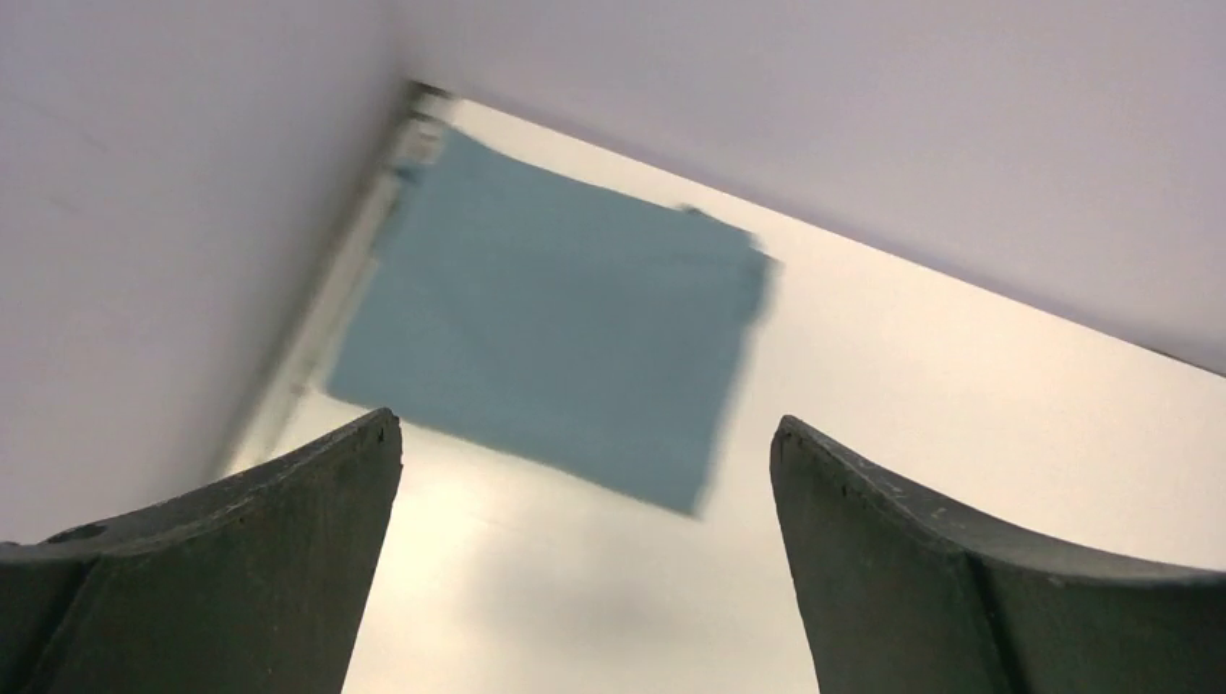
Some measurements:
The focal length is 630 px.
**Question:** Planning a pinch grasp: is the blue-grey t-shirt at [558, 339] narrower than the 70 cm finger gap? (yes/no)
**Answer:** yes

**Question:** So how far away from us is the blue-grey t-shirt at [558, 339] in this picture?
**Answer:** approx. 47.5 cm

